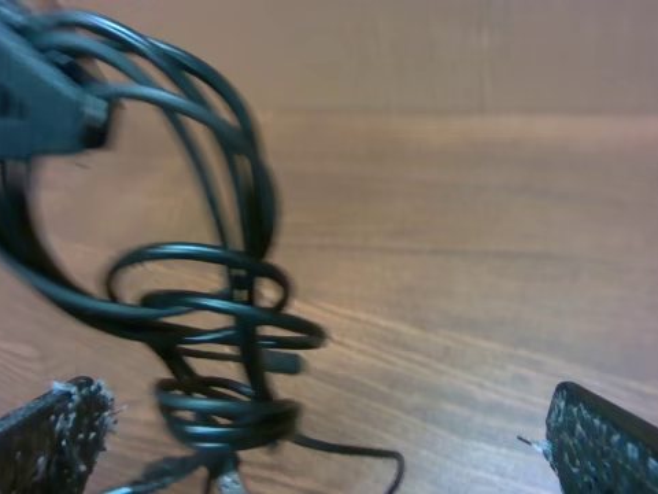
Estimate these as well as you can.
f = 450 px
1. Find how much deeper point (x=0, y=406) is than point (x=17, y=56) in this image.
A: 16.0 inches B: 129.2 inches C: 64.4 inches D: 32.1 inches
A
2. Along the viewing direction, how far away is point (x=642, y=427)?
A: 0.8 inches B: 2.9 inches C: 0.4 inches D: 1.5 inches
B
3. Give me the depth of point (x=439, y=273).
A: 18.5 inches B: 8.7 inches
A
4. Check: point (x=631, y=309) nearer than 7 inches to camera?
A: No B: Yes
A
